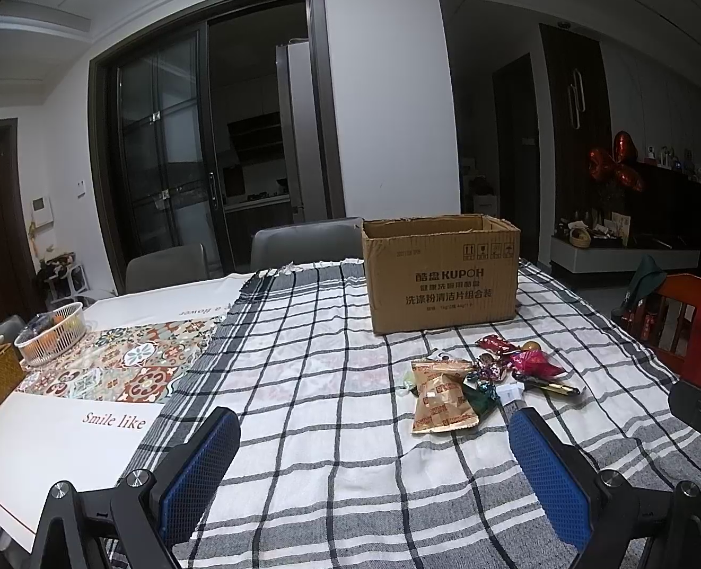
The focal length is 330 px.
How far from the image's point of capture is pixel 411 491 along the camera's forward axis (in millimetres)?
229

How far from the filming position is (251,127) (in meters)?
3.38

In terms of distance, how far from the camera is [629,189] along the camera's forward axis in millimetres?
1919

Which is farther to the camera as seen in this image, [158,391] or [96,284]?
[96,284]

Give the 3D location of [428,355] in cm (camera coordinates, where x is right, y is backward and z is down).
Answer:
(10.4, -42.0, 9.4)

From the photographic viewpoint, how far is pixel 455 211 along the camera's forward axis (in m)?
1.60

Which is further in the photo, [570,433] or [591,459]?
[570,433]

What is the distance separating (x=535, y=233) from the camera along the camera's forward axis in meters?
2.70

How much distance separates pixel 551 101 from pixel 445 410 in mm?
2774

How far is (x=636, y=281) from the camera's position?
0.50 metres

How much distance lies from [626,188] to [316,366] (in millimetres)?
2975

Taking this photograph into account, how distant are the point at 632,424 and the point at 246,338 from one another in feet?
1.89

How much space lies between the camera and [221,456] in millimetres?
87

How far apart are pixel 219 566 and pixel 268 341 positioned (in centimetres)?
36.9

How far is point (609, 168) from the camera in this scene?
1.94 meters

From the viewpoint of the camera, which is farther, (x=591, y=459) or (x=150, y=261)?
(x=150, y=261)

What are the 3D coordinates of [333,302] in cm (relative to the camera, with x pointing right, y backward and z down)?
(-3.4, -64.1, 3.5)

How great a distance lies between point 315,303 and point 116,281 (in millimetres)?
1850

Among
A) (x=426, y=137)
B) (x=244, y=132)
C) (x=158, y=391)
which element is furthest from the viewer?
(x=244, y=132)

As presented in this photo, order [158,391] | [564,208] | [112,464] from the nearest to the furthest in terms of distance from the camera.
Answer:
[112,464] < [158,391] < [564,208]

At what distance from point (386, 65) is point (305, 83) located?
1.456 feet

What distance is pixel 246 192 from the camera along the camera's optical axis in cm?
386.5

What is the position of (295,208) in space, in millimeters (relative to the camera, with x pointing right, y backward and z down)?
(-325, -1872, -450)
